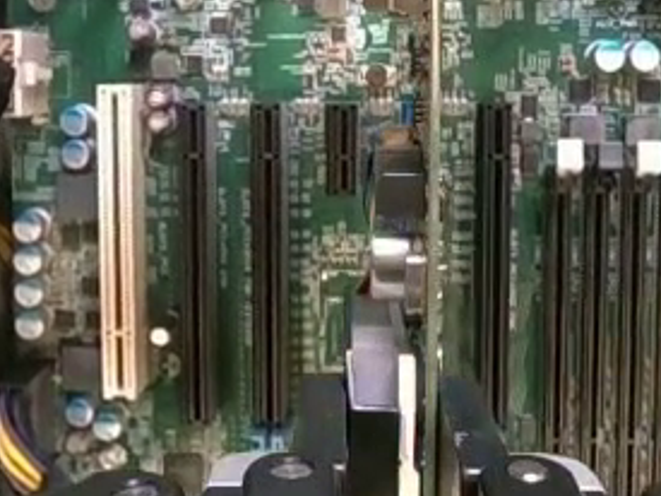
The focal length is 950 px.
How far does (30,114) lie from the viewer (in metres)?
0.25

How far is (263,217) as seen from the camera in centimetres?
26.1

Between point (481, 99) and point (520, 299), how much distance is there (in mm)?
56

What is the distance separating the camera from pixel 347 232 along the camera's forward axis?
0.27 m

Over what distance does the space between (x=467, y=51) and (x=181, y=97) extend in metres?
0.08

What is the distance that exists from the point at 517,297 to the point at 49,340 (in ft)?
0.44

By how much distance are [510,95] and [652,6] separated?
0.146ft

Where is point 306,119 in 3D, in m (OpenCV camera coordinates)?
(-0.007, -0.036, 0.262)

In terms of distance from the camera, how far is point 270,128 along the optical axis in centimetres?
25.6

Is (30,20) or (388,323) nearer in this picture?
(388,323)

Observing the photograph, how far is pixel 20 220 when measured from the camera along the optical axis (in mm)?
262

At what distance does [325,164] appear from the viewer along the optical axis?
25.7 cm

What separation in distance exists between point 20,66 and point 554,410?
171 mm

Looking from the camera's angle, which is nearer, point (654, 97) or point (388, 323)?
point (388, 323)

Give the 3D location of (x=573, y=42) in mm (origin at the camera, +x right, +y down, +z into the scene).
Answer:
(66, -56, 255)

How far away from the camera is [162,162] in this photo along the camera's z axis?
26.5cm

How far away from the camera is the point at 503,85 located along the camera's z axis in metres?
0.26

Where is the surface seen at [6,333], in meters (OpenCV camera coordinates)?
(-0.096, 0.025, 0.283)

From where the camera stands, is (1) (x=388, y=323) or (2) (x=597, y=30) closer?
(1) (x=388, y=323)

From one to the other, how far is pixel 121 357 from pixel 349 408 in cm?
13.4

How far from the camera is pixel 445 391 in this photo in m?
0.15
